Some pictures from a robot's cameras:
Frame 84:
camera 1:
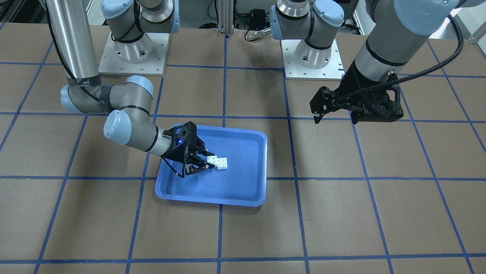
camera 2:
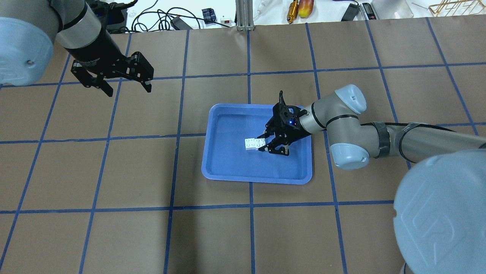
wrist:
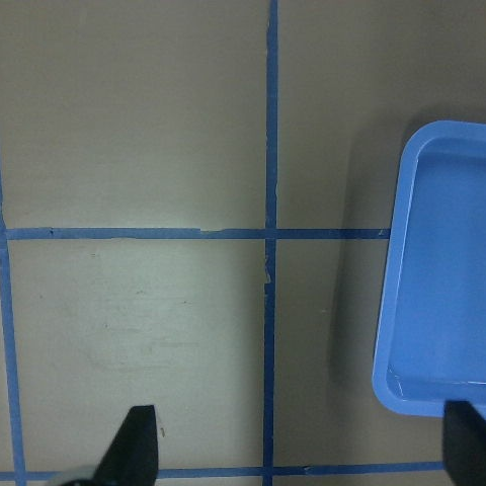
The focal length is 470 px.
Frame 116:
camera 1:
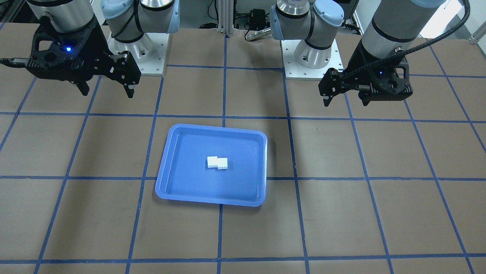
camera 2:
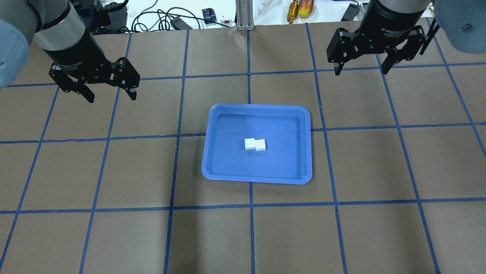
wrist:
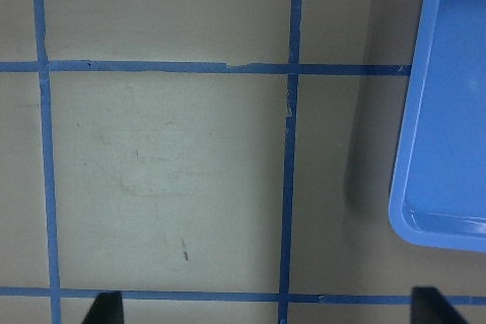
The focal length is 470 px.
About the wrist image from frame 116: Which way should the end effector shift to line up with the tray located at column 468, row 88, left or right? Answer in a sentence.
Horizontally, the tray located at column 468, row 88 is offset from the gripper to the right.
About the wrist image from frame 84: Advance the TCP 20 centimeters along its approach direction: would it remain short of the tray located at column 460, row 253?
yes
